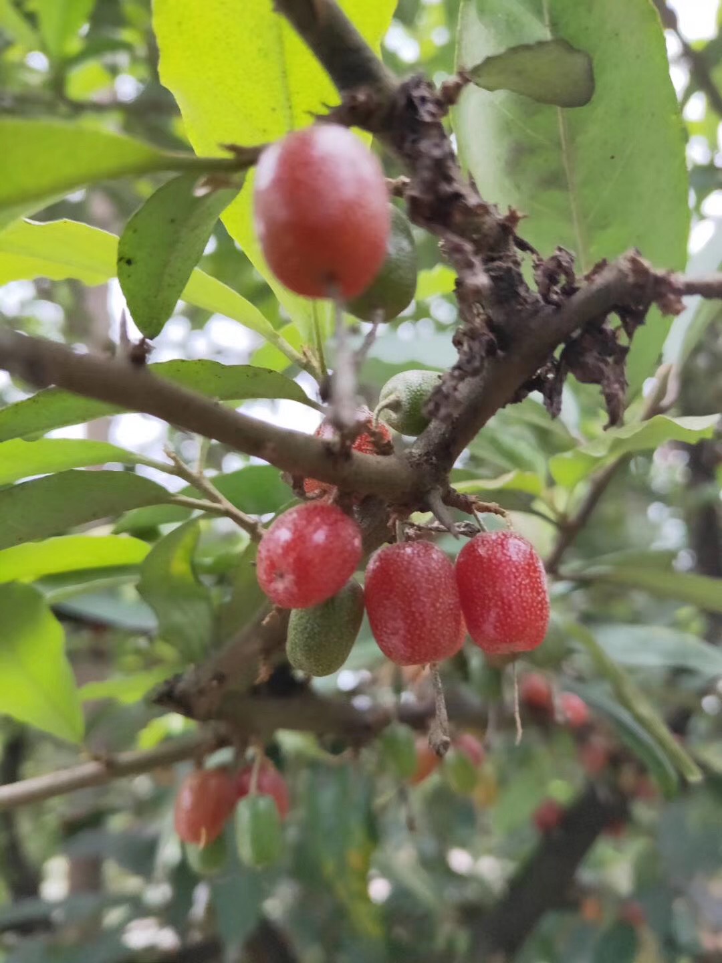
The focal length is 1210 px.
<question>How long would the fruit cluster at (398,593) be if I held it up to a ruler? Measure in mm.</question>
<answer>39</answer>
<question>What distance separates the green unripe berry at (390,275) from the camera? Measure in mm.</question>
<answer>153</answer>
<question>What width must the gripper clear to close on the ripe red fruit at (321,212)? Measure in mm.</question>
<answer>14</answer>
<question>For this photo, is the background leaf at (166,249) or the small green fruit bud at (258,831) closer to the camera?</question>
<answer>background leaf</answer>
